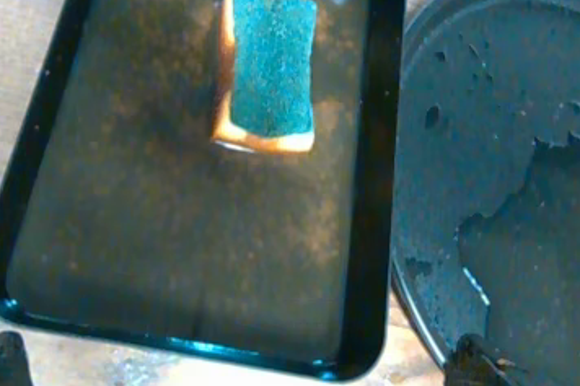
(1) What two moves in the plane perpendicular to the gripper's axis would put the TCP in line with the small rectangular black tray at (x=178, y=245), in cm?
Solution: 3.1 centimetres left / 8.1 centimetres down
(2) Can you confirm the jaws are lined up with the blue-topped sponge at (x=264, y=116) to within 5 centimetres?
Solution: yes
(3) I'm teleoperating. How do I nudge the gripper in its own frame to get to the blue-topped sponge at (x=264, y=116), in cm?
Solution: 1.4 centimetres right / 2.3 centimetres down / 19.6 centimetres forward
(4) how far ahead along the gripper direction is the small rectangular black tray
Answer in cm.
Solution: ~16.0 centimetres
